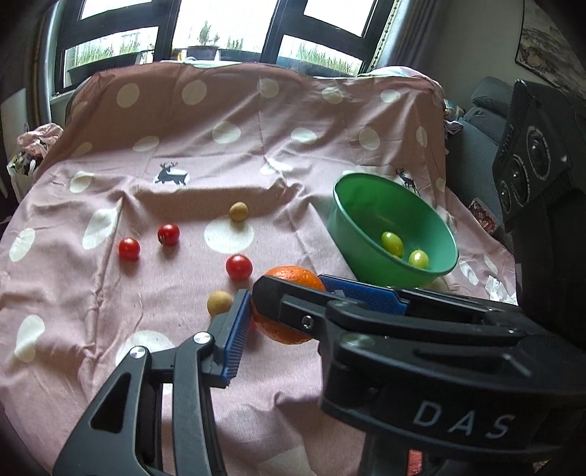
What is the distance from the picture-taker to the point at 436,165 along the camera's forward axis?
0.608m

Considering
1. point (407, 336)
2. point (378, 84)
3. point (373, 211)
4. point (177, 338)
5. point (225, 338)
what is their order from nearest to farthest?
1. point (407, 336)
2. point (225, 338)
3. point (177, 338)
4. point (373, 211)
5. point (378, 84)

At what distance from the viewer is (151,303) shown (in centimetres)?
19.3

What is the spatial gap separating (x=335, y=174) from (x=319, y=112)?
234mm

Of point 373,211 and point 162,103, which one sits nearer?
point 373,211

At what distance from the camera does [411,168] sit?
1.899 ft

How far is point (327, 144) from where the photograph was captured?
551mm

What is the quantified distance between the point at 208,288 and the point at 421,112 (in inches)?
29.33

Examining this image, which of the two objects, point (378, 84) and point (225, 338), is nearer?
point (225, 338)

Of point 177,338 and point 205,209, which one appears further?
point 205,209

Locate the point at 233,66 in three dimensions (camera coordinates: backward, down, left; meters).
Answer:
(-0.459, -0.470, 0.165)

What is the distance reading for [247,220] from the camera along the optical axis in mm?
316

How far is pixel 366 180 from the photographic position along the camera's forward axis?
0.346 metres

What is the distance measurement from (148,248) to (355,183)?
31.5 cm

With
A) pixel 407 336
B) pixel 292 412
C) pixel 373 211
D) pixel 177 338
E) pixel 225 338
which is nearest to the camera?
pixel 407 336

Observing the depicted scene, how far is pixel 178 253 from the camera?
0.810 feet

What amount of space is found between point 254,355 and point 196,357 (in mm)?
135

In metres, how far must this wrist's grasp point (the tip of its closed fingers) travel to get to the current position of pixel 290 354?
0.097

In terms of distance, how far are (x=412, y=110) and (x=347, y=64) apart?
38.30 inches

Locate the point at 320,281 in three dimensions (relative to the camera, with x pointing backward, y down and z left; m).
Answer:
(-0.130, 0.024, -0.016)

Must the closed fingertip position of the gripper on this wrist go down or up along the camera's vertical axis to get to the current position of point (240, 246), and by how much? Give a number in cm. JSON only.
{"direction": "up", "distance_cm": 2.6}

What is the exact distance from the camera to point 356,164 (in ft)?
1.801

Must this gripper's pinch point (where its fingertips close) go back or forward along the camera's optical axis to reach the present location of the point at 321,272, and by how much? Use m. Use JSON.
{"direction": "forward", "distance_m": 0.121}

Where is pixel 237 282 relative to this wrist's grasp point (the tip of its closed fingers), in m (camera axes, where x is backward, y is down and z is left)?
(-0.111, 0.013, 0.063)

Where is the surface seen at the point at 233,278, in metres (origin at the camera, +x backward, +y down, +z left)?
(-0.235, 0.042, 0.065)

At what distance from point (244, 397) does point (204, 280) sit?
0.437 ft

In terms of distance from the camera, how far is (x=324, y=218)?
0.319 metres
